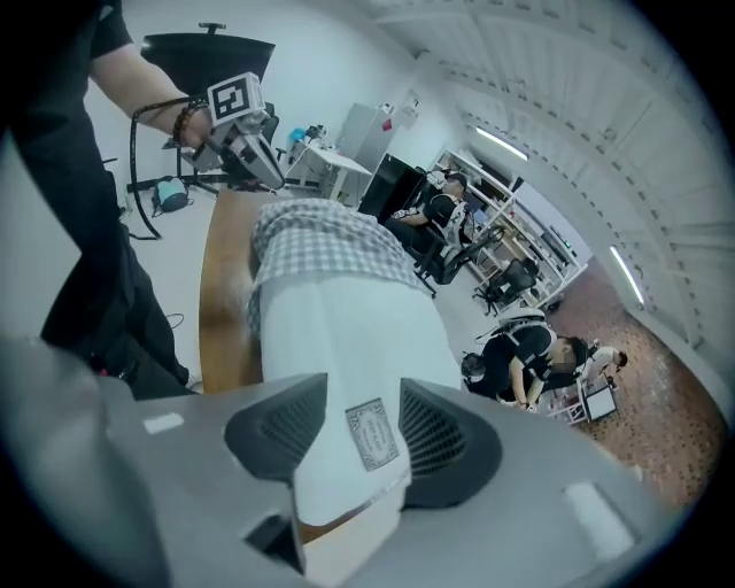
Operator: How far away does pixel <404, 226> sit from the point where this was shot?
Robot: 1594 mm
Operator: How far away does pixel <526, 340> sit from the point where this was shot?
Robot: 988 mm
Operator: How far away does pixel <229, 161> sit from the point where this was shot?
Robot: 183 mm
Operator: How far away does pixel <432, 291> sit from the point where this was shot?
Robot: 1967 mm
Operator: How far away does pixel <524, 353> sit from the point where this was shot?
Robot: 948 mm
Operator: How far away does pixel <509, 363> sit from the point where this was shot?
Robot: 1028 mm
